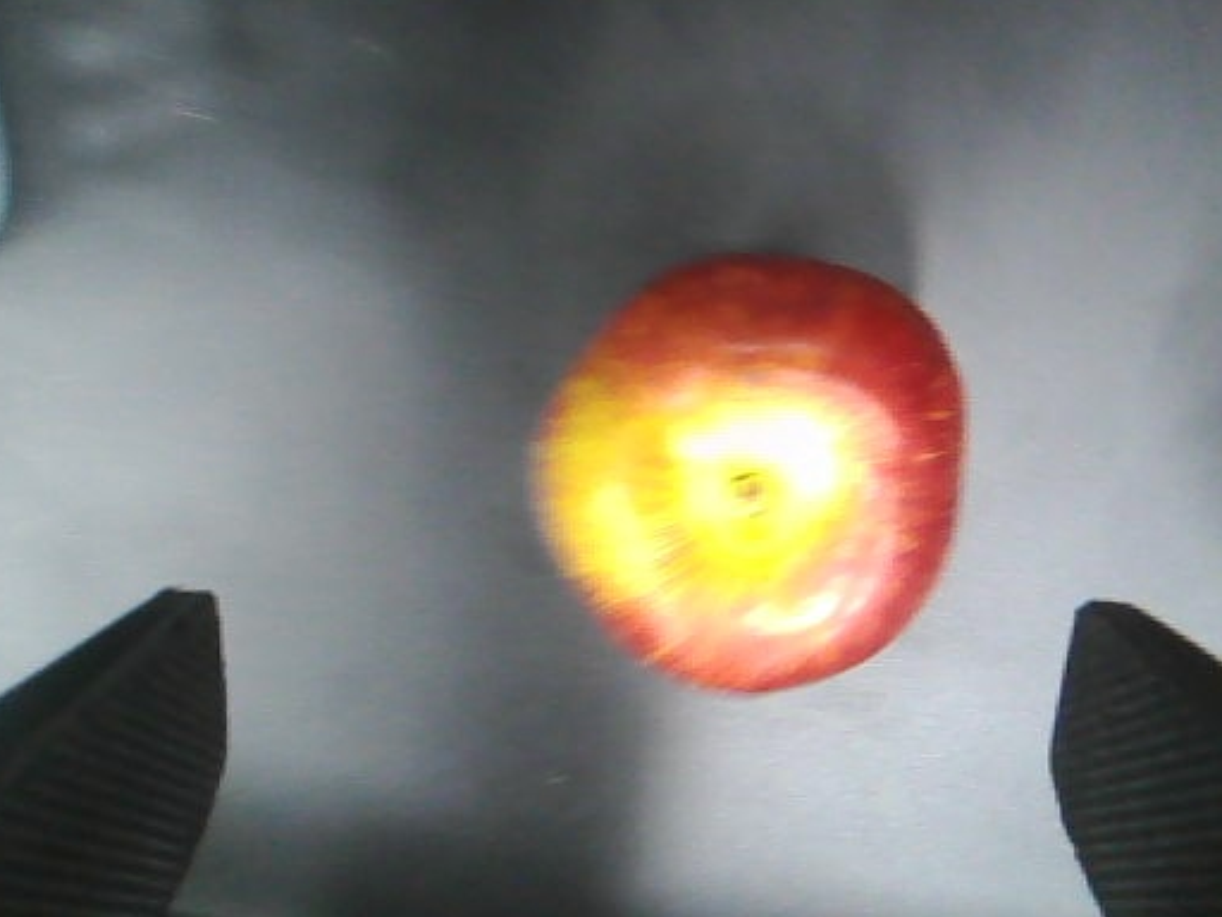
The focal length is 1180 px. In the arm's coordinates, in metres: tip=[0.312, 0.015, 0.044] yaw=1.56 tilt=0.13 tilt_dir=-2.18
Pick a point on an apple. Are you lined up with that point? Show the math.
Apple: pixel (750, 474)
Going straight down, the gripper lands at: (689, 465)
Offset right in the picture: about 0.009 m
Offset up in the picture: about -0.001 m
Picture right, in the arm's axes = (cos(yaw), sin(yaw)) = (cos(1.56), sin(1.56)) = (0.011, 1.000)
Picture up, in the arm's axes = (-sin(yaw), cos(yaw)) = (-1.000, 0.011)
Move = offset right * picture right + offset up * picture up = 0.009 * (0.011, 1.000) + (-0.001) * (-1.000, 0.011) = (0.001, 0.009) m
Goal = tip + move = (0.312, 0.015) + (0.001, 0.009) = (0.313, 0.024) m
Distance to move = sqrt(0.001^2 + 0.009^2) = 0.009 m
Lined up (within 0.02 m)? 0.009 < 0.02, so yes
